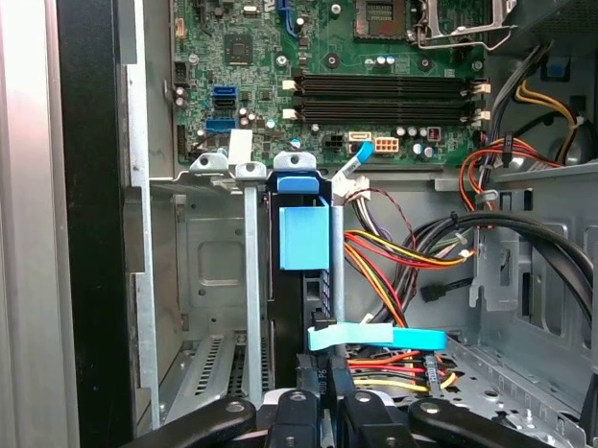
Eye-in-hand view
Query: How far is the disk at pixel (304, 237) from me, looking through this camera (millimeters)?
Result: 156 mm
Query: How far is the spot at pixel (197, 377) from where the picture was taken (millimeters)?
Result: 222 mm
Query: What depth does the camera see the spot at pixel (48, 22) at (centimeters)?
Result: 29.0 cm
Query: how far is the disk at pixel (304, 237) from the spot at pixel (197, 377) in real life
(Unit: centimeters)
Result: 12.4 cm
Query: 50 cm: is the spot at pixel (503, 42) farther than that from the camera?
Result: no
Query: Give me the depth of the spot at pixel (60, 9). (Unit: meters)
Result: 0.127 m
